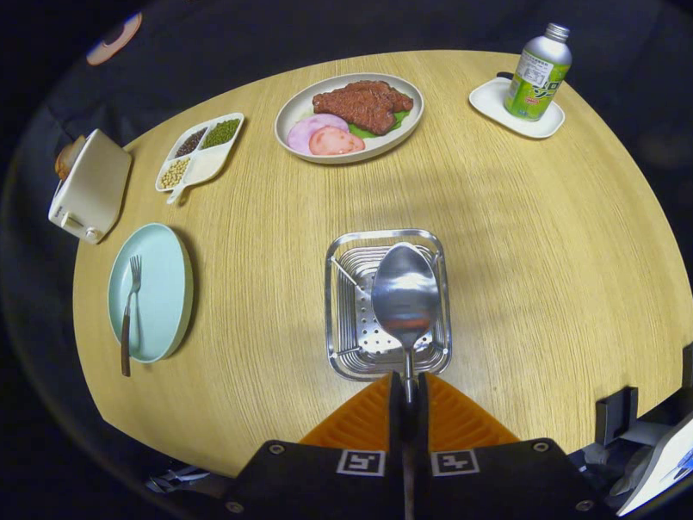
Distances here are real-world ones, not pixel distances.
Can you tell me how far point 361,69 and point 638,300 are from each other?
621 mm

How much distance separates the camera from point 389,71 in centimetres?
40.1

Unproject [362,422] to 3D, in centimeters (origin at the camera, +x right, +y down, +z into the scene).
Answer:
(0.2, 7.2, 9.4)

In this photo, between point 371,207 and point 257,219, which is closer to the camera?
point 371,207

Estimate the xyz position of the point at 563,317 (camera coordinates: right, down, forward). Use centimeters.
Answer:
(21.5, 6.8, 21.8)

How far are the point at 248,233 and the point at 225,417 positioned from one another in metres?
0.262

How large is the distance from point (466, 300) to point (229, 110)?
0.569 metres

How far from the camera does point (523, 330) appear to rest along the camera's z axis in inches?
8.89

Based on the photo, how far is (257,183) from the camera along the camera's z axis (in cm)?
35.7

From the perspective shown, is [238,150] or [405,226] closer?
[405,226]

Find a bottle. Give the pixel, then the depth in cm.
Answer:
(538, 72), 21.4 cm

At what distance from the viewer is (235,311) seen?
0.306m

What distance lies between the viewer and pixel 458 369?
0.231 metres

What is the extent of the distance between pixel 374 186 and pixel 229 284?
21.5cm

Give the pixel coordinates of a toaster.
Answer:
[90, 185]

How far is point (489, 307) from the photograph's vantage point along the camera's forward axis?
0.795 feet

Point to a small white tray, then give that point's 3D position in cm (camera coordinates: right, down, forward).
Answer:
(493, 101), at (20.9, -28.8, 32.7)

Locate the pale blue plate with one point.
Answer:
(166, 286)

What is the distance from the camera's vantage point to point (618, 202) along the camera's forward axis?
0.772ft

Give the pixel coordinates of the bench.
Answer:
[541,243]

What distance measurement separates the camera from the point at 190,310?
1.019 ft

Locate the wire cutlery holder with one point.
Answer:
(345,303)

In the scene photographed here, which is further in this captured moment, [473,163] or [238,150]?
[238,150]
